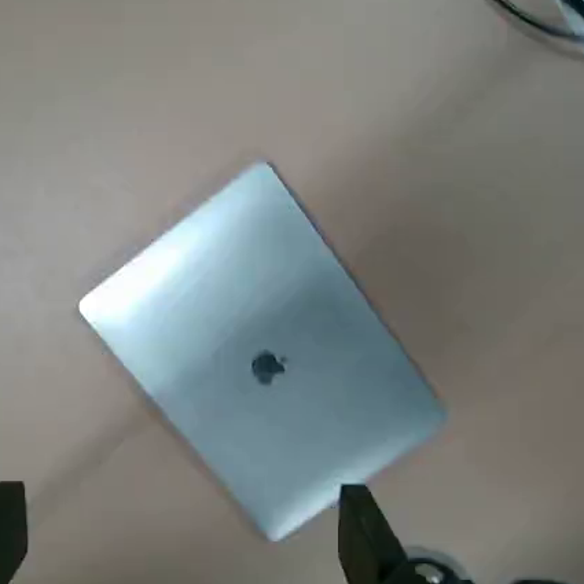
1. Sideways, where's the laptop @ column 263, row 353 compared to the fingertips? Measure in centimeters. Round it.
right: 5 cm
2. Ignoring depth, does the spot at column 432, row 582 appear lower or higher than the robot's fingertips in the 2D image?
lower
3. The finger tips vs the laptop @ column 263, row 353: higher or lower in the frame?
lower
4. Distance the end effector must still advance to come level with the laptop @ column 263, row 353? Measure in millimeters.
344 mm
